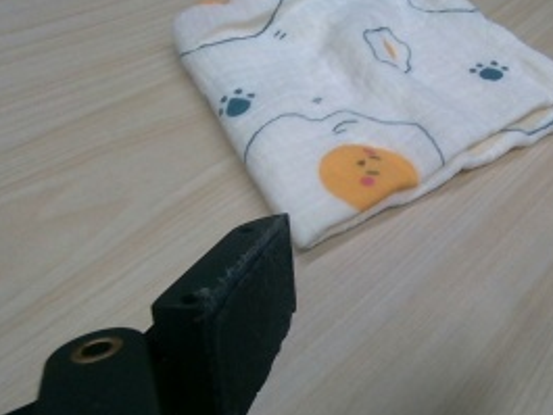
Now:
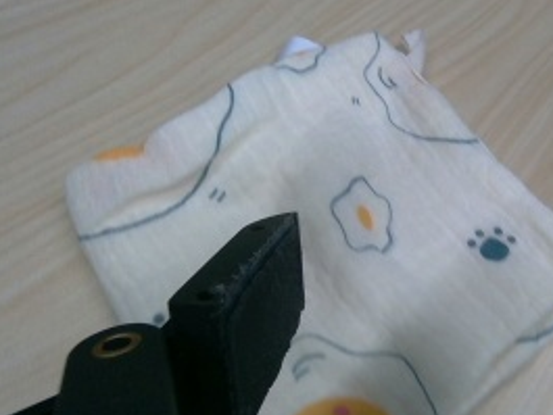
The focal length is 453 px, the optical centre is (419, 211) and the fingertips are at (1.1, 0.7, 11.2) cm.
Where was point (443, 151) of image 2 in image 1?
[451, 17]
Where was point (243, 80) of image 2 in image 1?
out of view
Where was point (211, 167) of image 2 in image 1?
[277, 15]
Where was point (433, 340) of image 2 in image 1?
[442, 119]
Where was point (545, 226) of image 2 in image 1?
[532, 59]
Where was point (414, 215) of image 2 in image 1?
[427, 54]
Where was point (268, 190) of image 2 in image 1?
[317, 34]
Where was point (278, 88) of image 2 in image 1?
out of view
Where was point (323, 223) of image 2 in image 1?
[357, 44]
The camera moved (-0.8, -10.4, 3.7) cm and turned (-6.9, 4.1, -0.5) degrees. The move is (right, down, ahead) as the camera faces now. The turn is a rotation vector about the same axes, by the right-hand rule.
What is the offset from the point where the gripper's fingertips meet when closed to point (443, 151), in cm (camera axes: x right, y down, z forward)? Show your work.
Match in image 1: (451, 17)
Lens distortion: small
With the camera's turn undone = (451, 17) rotated by (6.9, -4.1, 0.5) degrees = (422, -51)
Shift in y = -51 - 151 = -202 px
Pixels from centre = -51 - 211 = -262 px
Depth = (focal length * move down - pixels from centre * move ahead) / shift = (453 * (-10.4) - (-262) * 3.7) / (-202) = (-4711.2 - (-969.4)) / (-202) = -3741.8 / (-202) = 18.5 cm
Right of the camera = (x - centre x) * depth / focal length = (443 - 419) * 18.5 / 453 = 1.0 cm
Down from the camera = (y - centre y) * depth / focal length = (151 - 211) * 18.5 / 453 = -2.5 cm
Offset = (right, down, depth) - fingertips = (1.0, -2.5, 18.5) - (1.1, 0.7, 11.2) = (-0.1, -3.2, 7.3) cm
Between the fingers? no
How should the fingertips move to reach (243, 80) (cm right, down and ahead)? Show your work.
Match in image 1: out of view, so can't triangulate
Depth by eye ≈ 17.3 cm
Right of the camera = (x - centre x) * depth / focal length = (243 - 419) * 17.3 / 453 = -6.7 cm
Down from the camera = (y - centre y) * depth / focal length = (80 - 211) * 17.3 / 453 = -5.0 cm
Offset = (right, down, depth) - fingertips = (-6.7, -5.0, 17.3) - (1.1, 0.7, 11.2) = (-7.8, -5.7, 6.1) cm
Between the fingers? no
